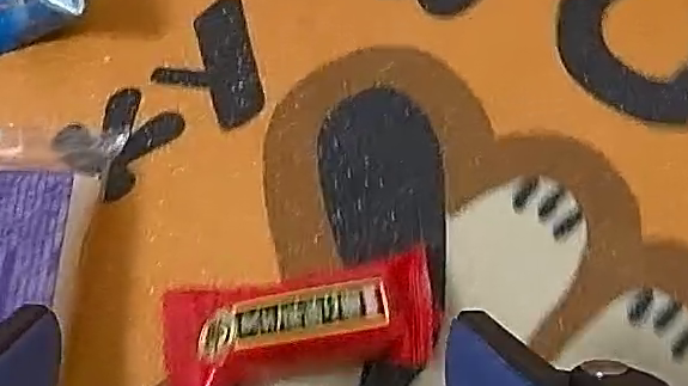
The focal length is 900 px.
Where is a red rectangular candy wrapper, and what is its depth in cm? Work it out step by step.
Location: (230, 336)
Opposite edges: (163, 353), (433, 303)
Apparent size = sqrt((433 - 163)^2 + (353 - 303)^2) = 275 px
Real size ≈ 7.1 cm
Depth = focal length * real size / apparent size = 900 * 7.1 / 275 = 23.2 cm
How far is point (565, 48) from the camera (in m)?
0.265
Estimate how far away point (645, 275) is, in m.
0.226
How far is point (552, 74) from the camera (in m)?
0.262
